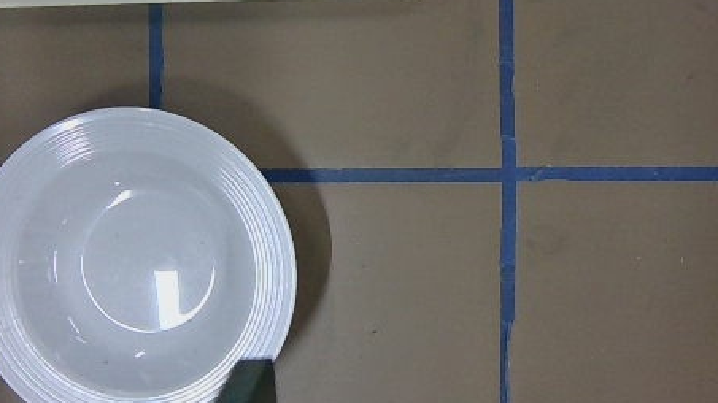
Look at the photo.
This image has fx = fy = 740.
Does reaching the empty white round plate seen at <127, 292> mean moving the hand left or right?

left

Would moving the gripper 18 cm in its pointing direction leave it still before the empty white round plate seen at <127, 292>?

yep

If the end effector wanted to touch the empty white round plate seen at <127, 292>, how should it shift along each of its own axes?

23.0 cm to the left, 11.1 cm down and 34.0 cm forward

